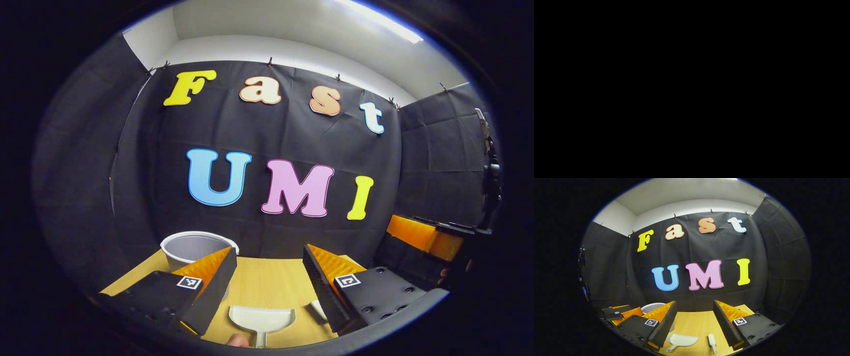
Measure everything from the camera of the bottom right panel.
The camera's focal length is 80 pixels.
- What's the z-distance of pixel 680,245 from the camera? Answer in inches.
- Approx. 25.3 in.
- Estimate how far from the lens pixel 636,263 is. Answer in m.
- Approx. 0.733 m.
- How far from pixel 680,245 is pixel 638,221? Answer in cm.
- Approx. 63.8 cm.
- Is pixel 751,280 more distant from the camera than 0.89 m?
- No.
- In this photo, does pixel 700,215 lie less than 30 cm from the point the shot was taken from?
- No.
